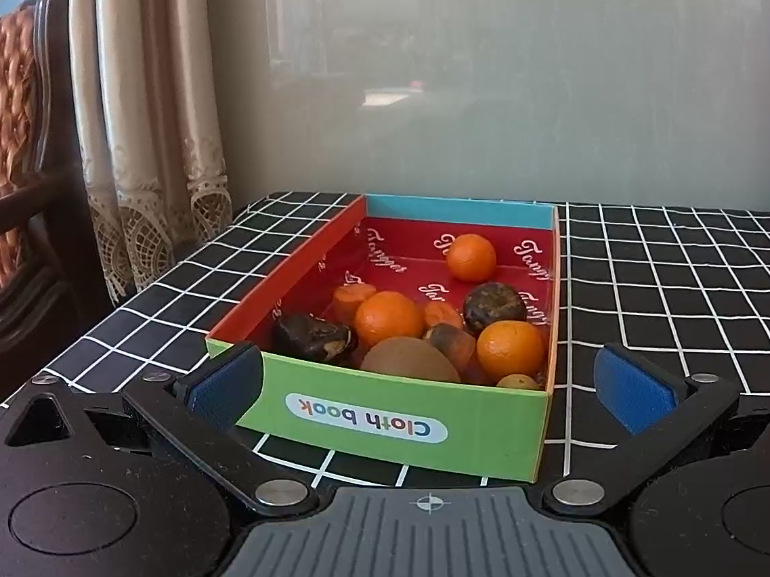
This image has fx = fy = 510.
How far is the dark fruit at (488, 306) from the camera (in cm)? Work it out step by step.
True size: about 3.8 cm
Edges: (463, 315), (519, 296)
Size in pixels = sqrt((519 - 463)^2 + (315 - 296)^2) = 59 px
Distance = focal length * true size / size in pixels = 510 * 3.8 / 59 = 32.8 cm
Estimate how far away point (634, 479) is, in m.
0.062
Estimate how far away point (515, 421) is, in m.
0.189
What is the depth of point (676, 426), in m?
0.074
